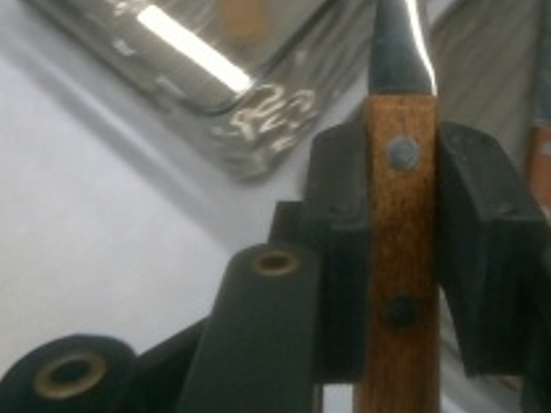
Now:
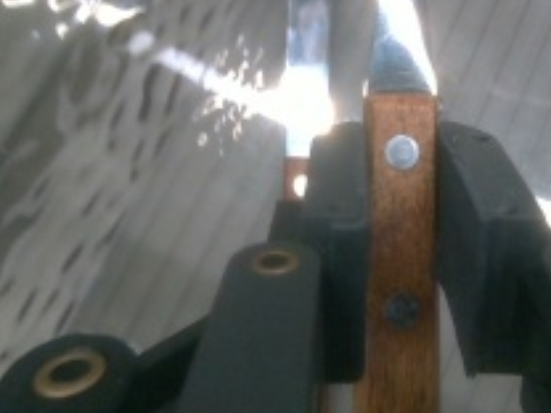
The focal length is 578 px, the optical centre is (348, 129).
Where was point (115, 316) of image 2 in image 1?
hidden
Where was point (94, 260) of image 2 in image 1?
hidden
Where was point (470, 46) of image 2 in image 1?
out of view
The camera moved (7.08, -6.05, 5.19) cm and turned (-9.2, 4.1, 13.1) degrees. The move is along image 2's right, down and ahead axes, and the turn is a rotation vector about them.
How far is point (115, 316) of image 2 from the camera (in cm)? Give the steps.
Same point in image 1: hidden, so can't triangulate
Depth by eye ≈ 17.8 cm
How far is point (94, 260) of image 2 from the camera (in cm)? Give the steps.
Same point in image 1: hidden, so can't triangulate
Depth by eye ≈ 17.5 cm
